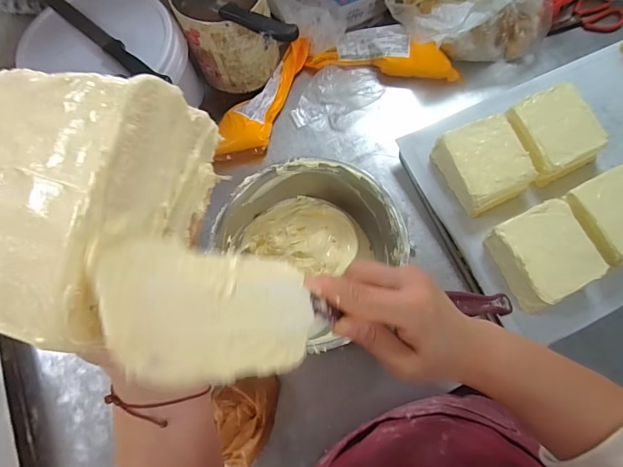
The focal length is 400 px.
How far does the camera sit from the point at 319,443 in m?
0.579

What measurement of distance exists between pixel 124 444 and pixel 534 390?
0.283 metres

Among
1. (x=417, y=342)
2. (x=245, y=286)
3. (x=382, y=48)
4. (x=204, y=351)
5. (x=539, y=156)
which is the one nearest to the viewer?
(x=204, y=351)

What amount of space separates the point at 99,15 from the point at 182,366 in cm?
64.6

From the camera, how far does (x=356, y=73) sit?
2.412ft

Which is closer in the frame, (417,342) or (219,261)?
(219,261)

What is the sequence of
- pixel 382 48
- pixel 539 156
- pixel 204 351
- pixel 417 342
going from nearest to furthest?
pixel 204 351
pixel 417 342
pixel 539 156
pixel 382 48

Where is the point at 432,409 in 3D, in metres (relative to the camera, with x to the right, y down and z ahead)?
(0.147, 0.211, 0.478)

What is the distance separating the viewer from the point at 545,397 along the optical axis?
0.935 feet

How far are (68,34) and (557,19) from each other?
872mm

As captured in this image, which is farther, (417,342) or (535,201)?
(535,201)

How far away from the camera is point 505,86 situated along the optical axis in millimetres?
708

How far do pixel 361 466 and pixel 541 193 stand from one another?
1.508 feet

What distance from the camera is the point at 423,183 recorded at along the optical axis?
63.4cm

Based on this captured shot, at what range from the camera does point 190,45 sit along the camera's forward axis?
0.662 m

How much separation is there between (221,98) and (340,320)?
2.104 ft

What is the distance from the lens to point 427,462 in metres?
0.386

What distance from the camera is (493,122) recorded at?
0.579m

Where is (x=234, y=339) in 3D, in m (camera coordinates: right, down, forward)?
(-0.036, 0.052, 0.209)

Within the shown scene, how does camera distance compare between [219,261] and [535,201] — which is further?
[535,201]

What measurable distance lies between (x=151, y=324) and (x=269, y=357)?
6.2 centimetres

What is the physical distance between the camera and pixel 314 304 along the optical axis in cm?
25.2

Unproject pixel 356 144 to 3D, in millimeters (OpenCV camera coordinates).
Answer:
(83, -162, 708)
